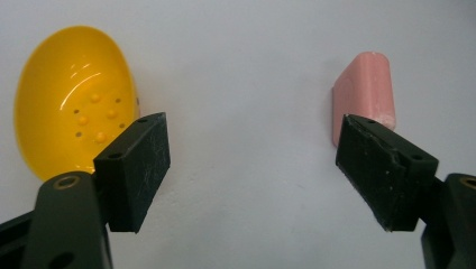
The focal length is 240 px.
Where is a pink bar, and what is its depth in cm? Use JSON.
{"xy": [364, 89], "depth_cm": 19.5}
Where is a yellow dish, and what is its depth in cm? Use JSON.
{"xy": [75, 105], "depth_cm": 19.0}
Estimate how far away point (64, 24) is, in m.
0.250
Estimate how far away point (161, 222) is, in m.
0.185
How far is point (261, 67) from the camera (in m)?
0.257
